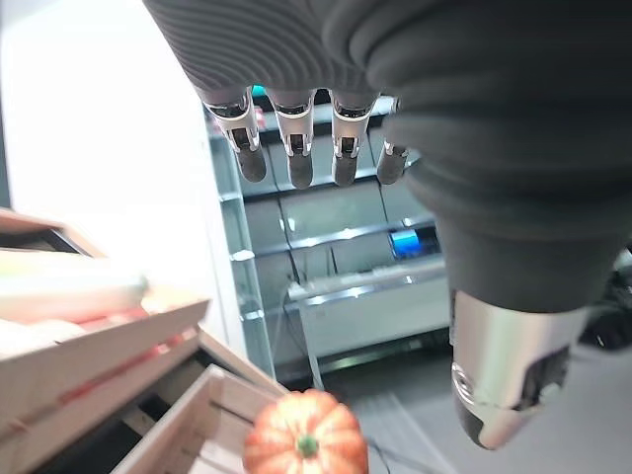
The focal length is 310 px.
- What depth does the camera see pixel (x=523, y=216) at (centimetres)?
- approx. 5.9 cm
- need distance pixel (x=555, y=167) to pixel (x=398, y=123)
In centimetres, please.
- approx. 2.8 cm
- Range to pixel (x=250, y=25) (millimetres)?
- approx. 63 mm
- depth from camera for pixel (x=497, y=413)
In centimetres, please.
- approx. 9.6 cm
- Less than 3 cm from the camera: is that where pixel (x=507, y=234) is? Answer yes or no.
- no
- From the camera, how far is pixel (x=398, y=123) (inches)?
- approx. 2.4 in
